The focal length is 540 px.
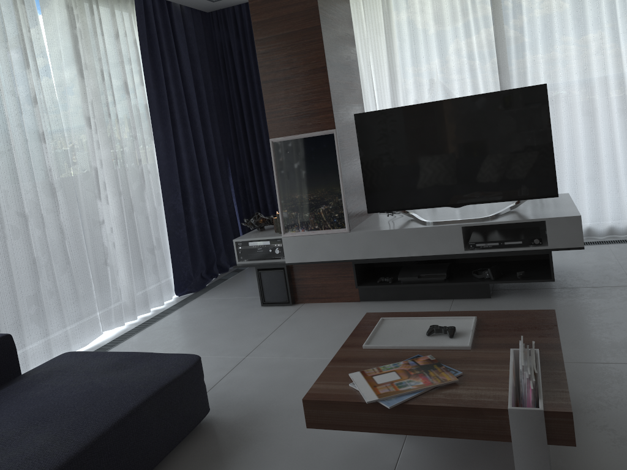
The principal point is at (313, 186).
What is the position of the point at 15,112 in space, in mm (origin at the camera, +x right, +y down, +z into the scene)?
(-1822, -455, 3302)

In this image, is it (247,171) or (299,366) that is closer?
(299,366)

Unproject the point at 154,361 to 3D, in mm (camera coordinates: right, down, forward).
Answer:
(-709, 780, 2415)

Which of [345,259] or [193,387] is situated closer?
[193,387]

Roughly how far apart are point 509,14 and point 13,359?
4.29m

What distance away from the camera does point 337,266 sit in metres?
3.77

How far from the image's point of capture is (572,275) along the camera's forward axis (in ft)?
12.0

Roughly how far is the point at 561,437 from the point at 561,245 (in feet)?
6.24

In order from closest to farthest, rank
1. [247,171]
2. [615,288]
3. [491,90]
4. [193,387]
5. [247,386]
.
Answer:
[193,387] < [247,386] < [615,288] < [491,90] < [247,171]

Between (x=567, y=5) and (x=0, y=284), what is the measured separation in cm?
455

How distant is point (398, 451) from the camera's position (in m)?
1.97

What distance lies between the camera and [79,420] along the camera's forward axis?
1890 millimetres

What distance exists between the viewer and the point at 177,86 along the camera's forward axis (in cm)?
483

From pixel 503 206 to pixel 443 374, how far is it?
2267 mm

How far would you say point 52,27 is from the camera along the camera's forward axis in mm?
3626

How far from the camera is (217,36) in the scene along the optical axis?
5.40 metres

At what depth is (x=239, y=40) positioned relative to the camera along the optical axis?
17.7ft

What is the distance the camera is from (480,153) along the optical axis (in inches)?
137

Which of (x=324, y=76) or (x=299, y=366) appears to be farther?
(x=324, y=76)

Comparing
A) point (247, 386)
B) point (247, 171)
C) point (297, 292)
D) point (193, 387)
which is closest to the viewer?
point (193, 387)

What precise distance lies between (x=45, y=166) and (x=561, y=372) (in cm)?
310

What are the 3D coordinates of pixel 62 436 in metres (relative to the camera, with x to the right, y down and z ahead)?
(-0.83, 0.83, 1.79)

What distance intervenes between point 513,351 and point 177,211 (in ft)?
11.0
